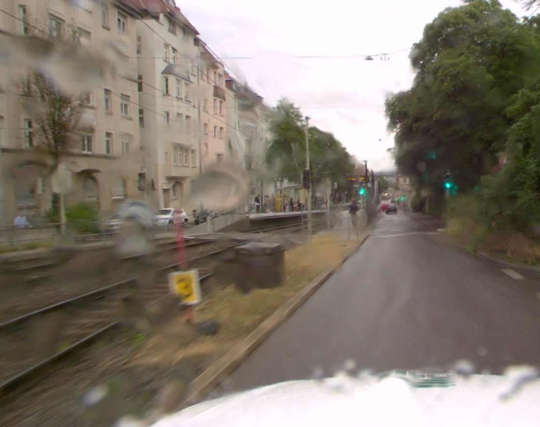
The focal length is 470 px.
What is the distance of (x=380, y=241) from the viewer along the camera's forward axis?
19.8 metres

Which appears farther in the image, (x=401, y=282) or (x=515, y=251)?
(x=515, y=251)

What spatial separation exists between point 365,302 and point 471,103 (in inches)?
856

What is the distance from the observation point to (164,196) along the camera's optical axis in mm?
50660

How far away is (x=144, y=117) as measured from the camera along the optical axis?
4824 centimetres

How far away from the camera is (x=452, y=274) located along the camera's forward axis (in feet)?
30.9

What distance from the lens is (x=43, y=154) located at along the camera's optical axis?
28.7m

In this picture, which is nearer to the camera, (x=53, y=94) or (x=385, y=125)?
(x=53, y=94)

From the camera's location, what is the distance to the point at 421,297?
733cm

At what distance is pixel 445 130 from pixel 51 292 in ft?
73.8

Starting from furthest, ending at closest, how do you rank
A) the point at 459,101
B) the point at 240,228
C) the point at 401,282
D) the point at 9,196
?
the point at 240,228
the point at 9,196
the point at 459,101
the point at 401,282

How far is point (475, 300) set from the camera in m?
6.72

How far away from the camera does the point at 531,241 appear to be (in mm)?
10195

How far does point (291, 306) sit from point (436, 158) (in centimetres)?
2504

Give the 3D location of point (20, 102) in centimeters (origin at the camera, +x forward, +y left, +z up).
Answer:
(3306, 1383, 655)

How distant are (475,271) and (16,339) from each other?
311 inches

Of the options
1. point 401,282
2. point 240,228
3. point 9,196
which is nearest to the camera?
point 401,282

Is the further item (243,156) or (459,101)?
(243,156)

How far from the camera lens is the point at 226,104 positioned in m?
67.7

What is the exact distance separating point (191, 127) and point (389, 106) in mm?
25174

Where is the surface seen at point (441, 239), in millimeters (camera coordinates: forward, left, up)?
(18647, -7244, -1157)

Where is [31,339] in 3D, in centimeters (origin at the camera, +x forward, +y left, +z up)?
(767, 301, -167)

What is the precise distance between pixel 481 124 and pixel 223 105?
137 feet
